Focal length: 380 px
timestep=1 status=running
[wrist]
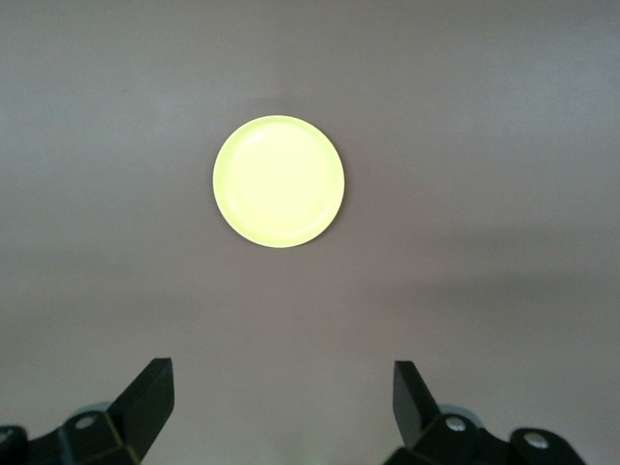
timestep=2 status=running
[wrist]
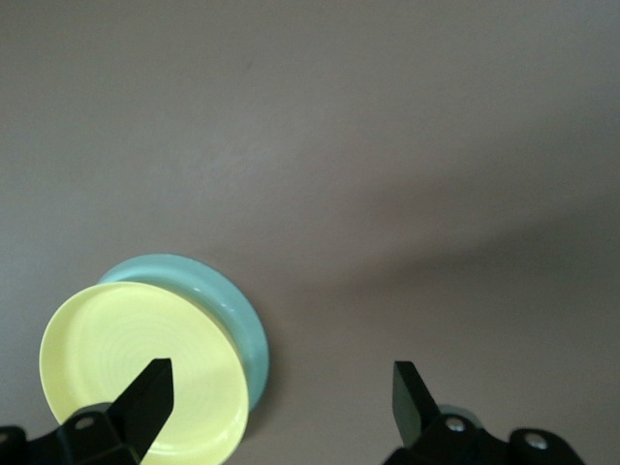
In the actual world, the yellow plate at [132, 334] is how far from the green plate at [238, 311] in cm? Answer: 9.1cm
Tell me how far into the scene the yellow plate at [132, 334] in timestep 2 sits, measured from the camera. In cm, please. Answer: 30.9cm
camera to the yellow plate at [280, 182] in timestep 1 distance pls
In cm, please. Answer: 54.4cm
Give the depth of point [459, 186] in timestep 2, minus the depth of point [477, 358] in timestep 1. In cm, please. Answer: -30.8cm
